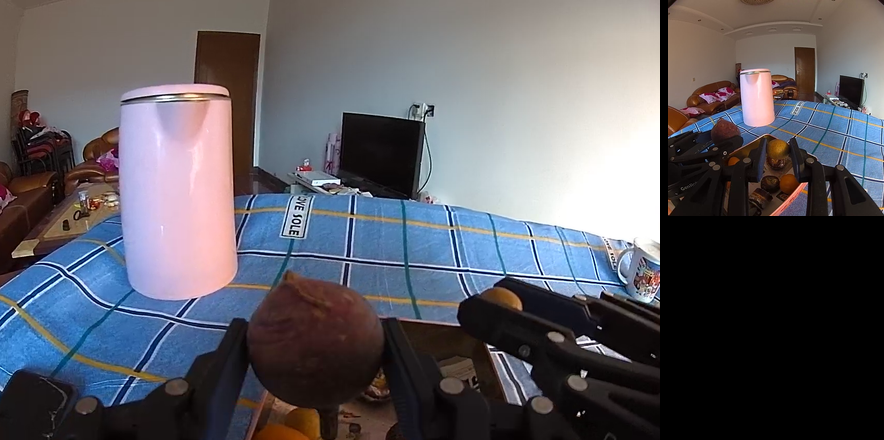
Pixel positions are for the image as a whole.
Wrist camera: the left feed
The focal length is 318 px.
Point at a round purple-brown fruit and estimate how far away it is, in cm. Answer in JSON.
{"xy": [315, 342], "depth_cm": 8.8}
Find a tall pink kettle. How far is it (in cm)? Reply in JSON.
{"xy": [178, 197], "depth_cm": 27.7}
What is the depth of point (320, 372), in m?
0.09
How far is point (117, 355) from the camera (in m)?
0.22
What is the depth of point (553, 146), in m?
1.04
